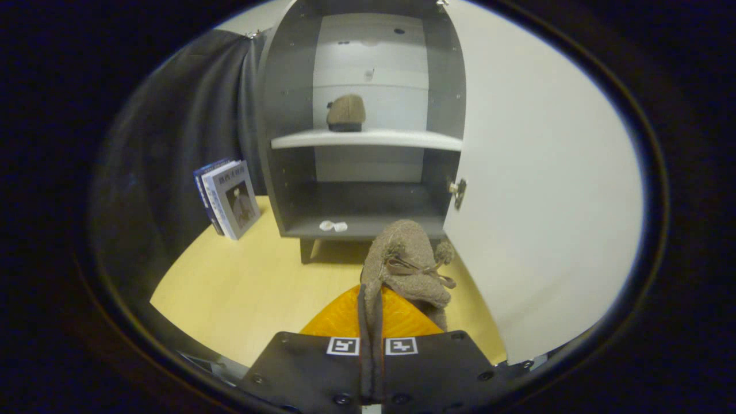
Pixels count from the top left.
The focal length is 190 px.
From the lens, the metal latch at pixel (458,191) is about 306 mm away.
From the viewpoint of this photo, the small white packet at pixel (337,226) is 371 mm away.
A string stretched from the small white packet at pixel (337,226) to the surface at (491,159) would measure 305 mm.
The camera is separated from the surface at (491,159) by 210 mm.
The camera is separated from the surface at (455,99) by 283 mm.
The camera sees the grey shoe cabinet at pixel (288,114) at a depth of 304 mm.
The light wooden tabletop at pixel (248,287) is at a depth of 348 mm.
